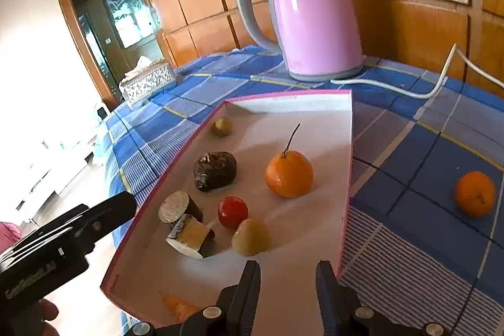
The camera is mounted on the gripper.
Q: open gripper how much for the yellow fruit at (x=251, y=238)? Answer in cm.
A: 2.9 cm, roughly.
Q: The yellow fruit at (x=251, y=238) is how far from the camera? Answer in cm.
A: Depth: 16.5 cm.
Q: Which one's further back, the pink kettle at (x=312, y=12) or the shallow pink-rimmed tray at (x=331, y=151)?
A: The pink kettle sits farther back.
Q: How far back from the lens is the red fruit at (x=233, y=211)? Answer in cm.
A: Approximately 18.6 cm.
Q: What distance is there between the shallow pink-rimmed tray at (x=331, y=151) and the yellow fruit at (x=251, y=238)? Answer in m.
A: Somewhere around 0.130 m.
